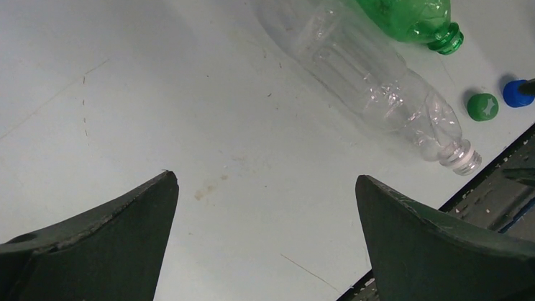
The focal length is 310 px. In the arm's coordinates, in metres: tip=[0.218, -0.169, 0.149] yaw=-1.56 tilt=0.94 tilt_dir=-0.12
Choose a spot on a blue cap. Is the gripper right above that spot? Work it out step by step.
Blue cap: at (515, 101)
Where the gripper would land: (239, 169)
Error right in the picture: about 0.305 m
Error up in the picture: about 0.072 m
Picture right, in the arm's axes = (cos(yaw), sin(yaw)) = (cos(-1.56), sin(-1.56)) = (0.011, -1.000)
Picture up, in the arm's axes = (-sin(yaw), cos(yaw)) = (1.000, 0.011)
Move = error right * picture right + error up * picture up = 0.305 * (0.011, -1.000) + 0.072 * (1.000, 0.011) = (0.075, -0.304) m
Target = tip + move = (0.218, -0.169) + (0.075, -0.304) = (0.293, -0.473) m
Length of the move = sqrt(0.075^2 + (-0.304)^2) = 0.313 m
Lined up (within 0.02 m)? 0.313 >= 0.02, so no
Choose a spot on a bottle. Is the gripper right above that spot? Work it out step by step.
Bottle: at (323, 32)
Where the gripper would land: (239, 169)
Error right in the picture: about 0.083 m
Error up in the picture: about 0.136 m
Picture right, in the arm's axes = (cos(yaw), sin(yaw)) = (cos(-1.56), sin(-1.56)) = (0.011, -1.000)
Picture up, in the arm's axes = (-sin(yaw), cos(yaw)) = (1.000, 0.011)
Move = error right * picture right + error up * picture up = 0.083 * (0.011, -1.000) + 0.136 * (1.000, 0.011) = (0.137, -0.082) m
Target = tip + move = (0.218, -0.169) + (0.137, -0.082) = (0.355, -0.251) m
Length of the move = sqrt(0.137^2 + (-0.082)^2) = 0.160 m
Lined up (within 0.02 m)? 0.160 >= 0.02, so no
